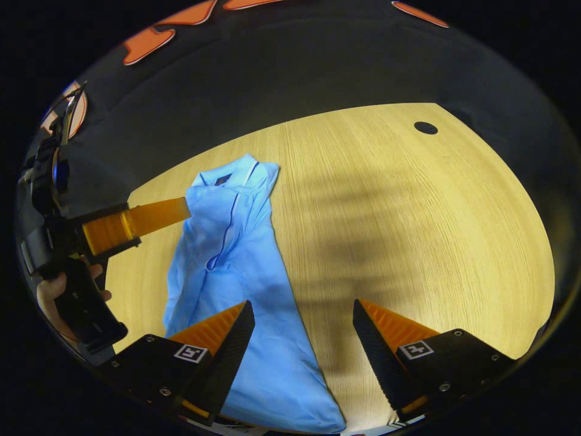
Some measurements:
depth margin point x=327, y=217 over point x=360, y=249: 37 millimetres.
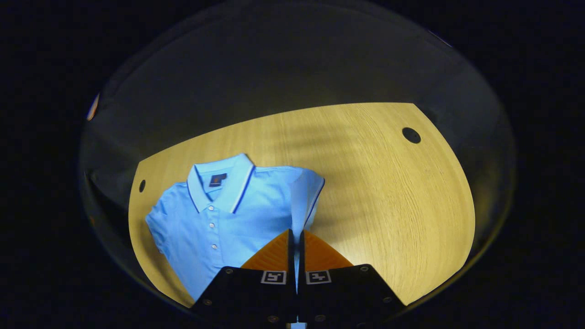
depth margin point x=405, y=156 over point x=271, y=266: 149 millimetres.
